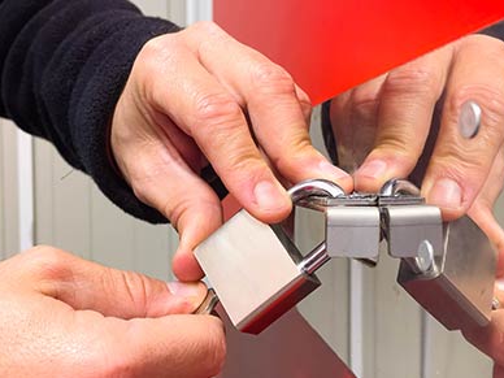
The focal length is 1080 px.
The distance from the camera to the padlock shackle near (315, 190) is 44 cm.
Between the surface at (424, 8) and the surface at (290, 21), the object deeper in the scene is the surface at (290, 21).
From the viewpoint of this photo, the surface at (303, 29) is 58 cm away.
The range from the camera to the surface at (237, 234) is 45 cm.
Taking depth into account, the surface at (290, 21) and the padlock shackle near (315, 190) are 18 cm apart.
